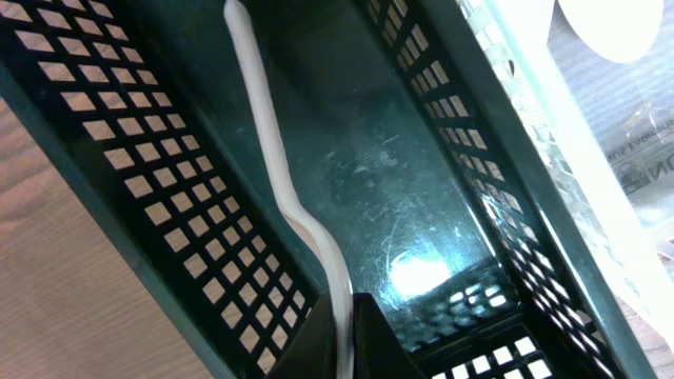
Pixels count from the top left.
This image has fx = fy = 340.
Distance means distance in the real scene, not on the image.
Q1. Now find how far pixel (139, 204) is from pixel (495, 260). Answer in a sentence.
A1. The distance from pixel (495, 260) to pixel (139, 204) is 0.173 m.

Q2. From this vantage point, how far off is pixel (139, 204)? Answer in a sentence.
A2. The distance between the lens and pixel (139, 204) is 0.126 m.

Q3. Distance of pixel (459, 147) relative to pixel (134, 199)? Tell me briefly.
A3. Straight-line distance, pixel (134, 199) to pixel (459, 147): 0.130 m.

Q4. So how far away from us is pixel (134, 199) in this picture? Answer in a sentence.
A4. Pixel (134, 199) appears at a camera distance of 0.125 m.

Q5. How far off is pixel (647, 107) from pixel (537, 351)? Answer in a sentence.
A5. Pixel (647, 107) lies at a distance from pixel (537, 351) of about 0.131 m.

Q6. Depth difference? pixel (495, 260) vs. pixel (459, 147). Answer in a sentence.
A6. How much farther pixel (495, 260) is than pixel (459, 147) from the camera: 0.040 m.

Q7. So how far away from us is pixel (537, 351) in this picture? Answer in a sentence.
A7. In this image, the depth of pixel (537, 351) is roughly 0.167 m.

